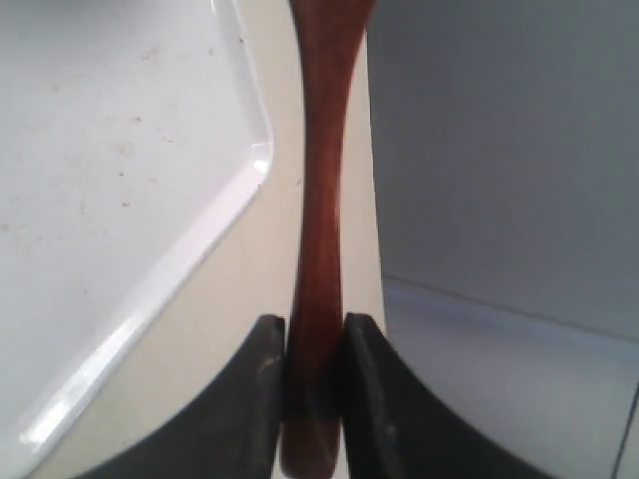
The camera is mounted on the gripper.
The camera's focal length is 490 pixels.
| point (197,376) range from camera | 33.3 cm |
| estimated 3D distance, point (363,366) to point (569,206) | 82.8 cm |
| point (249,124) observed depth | 33.9 cm |
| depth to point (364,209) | 58.6 cm |
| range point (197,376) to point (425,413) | 28.5 cm |
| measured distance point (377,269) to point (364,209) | 11.4 cm |
